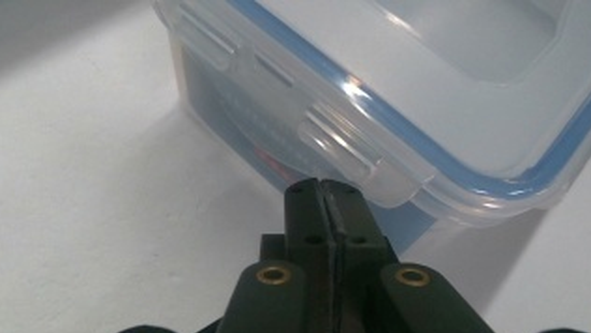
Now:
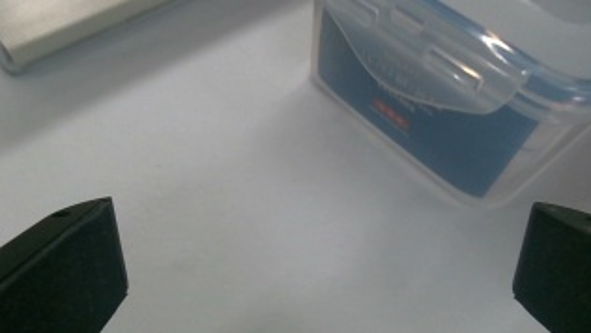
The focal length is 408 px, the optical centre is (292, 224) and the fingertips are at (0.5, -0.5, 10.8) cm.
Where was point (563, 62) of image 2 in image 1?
[475, 149]
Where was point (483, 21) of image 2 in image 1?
[372, 84]
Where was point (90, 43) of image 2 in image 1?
out of view
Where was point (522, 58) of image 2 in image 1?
[424, 143]
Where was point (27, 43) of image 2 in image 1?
out of view
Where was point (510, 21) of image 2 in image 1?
[405, 78]
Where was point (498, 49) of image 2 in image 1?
[393, 129]
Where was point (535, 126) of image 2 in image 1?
[435, 221]
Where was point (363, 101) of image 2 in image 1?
[243, 146]
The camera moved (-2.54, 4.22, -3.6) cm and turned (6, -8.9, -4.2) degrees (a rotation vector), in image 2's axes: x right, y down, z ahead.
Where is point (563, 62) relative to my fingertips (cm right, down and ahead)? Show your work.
Same point in image 1: (475, 149)
Lens distortion: small
With the camera's turn undone = (475, 149) rotated by (-6, 8.9, 4.2) degrees = (559, 205)
Parallax in y = 205 − 62 = 143 px
Pixels from centre = 205 − 224 = -19 px
Depth = (focal length × move down − pixels from centre × move ahead) / parallax = (408 × 4.22 − (-19) × (-3.6)) / 143 = (1721.76 − 68.4) / 143 = 1653.36 / 143 = 11.6 cm
Right of the camera ≈ 7.9 cm
Down from the camera ≈ -4.6 cm
From the fingertips = (right, down, depth) − fingertips = (7.9, -4.6, 11.6) − (0.5, -0.5, 10.8) = (7.4, -4.1, 0.8) cm
Between the fingers? no
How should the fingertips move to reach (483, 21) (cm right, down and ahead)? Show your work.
Same point in image 1: (372, 84)
Lens distortion: small
With the camera's turn undone = (372, 84) rotated by (-6, 8.9, 4.2) degrees = (446, 134)
Parallax in y = 134 − 21 = 113 px
Pixels from centre = 134 − 224 = -90 px
Depth = (focal length × move down − pixels from centre × move ahead) / parallax = (408 × 4.22 − (-90) × (-3.6)) / 113 = (1721.76 − 324) / 113 = 1397.76 / 113 = 12.4 cm
Right of the camera ≈ 5.9 cm
Down from the camera ≈ -6.3 cm
From the fingertips = (right, down, depth) − fingertips = (5.9, -6.3, 12.4) − (0.5, -0.5, 10.8) = (5.4, -5.8, 1.6) cm
Between the fingers? no
